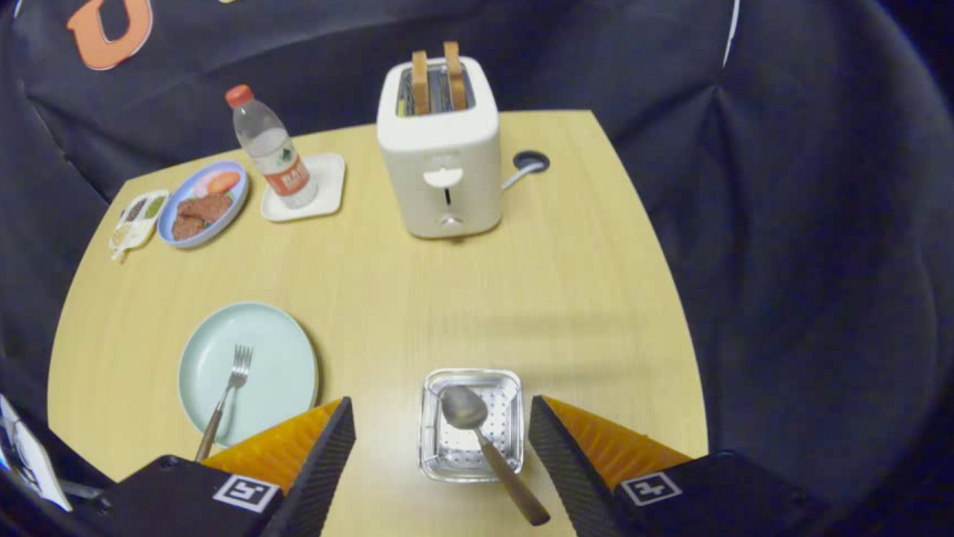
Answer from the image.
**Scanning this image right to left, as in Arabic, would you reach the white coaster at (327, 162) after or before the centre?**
after

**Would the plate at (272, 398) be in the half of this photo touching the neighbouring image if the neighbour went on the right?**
no

